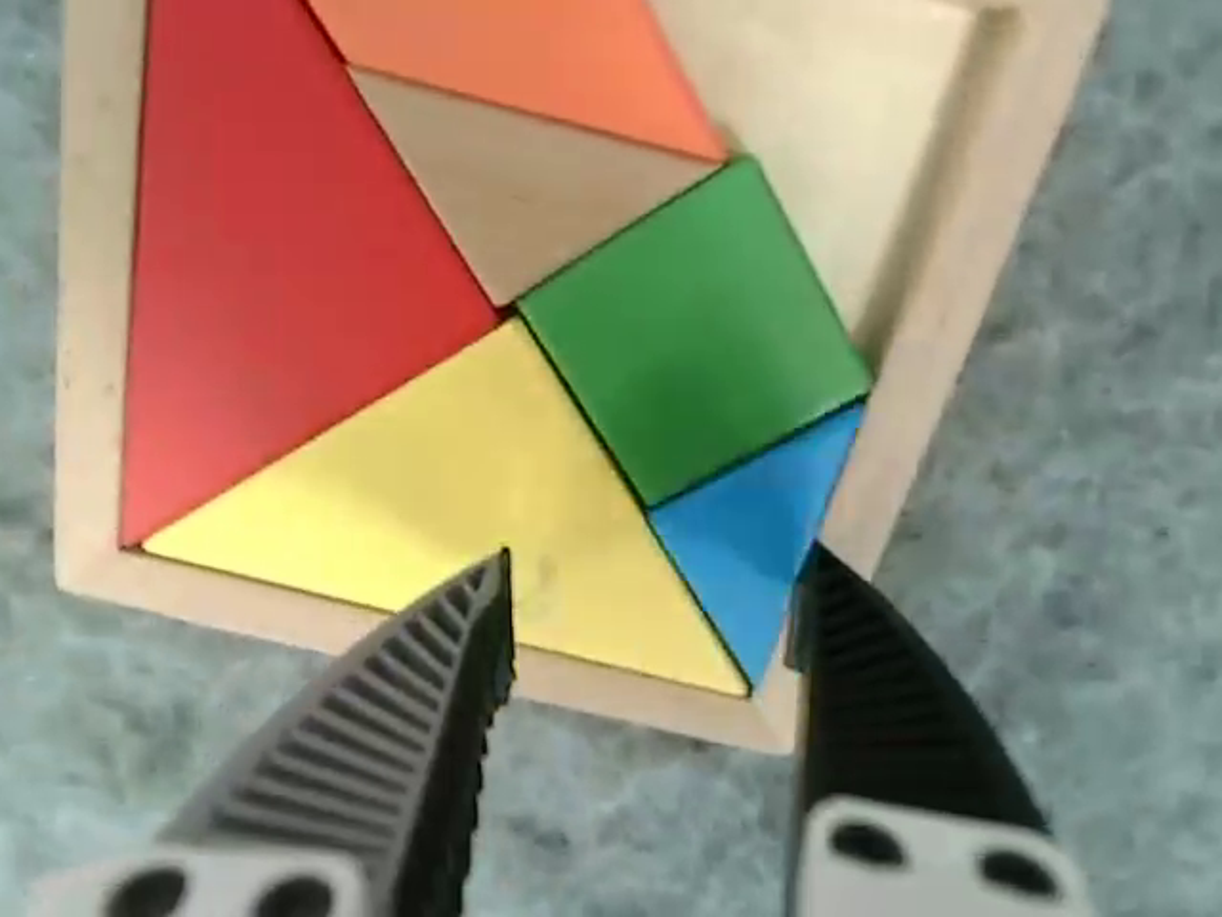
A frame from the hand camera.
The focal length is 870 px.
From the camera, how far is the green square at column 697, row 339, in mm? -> The green square at column 697, row 339 sits about 108 mm away.
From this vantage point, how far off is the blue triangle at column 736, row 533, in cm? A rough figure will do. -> I'd say 12 cm.
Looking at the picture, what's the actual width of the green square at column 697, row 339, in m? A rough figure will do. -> My estimate is 0.03 m.
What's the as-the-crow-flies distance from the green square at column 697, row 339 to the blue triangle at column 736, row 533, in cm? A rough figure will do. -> Roughly 3 cm in a straight line.
